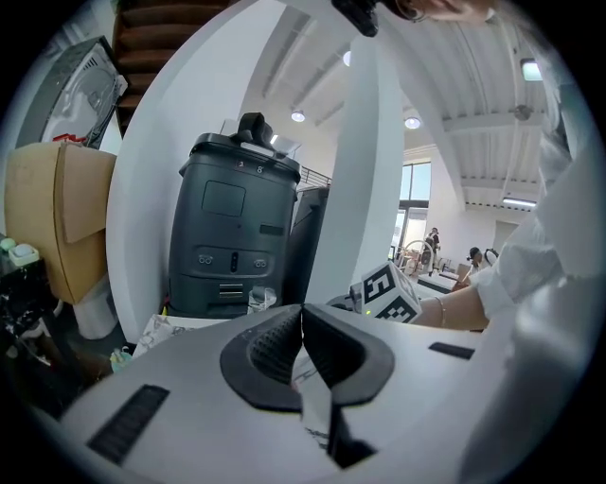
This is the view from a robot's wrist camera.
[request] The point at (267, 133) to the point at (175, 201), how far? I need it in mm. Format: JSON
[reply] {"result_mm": 660}
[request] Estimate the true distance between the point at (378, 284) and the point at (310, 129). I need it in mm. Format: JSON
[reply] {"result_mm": 6681}
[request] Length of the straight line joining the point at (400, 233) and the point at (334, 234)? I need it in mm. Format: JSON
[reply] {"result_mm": 5899}
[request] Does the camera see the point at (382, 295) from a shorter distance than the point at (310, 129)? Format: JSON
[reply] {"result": true}
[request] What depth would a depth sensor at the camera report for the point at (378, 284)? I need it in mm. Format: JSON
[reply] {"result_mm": 182}
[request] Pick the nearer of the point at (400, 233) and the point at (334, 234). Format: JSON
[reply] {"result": "point at (334, 234)"}
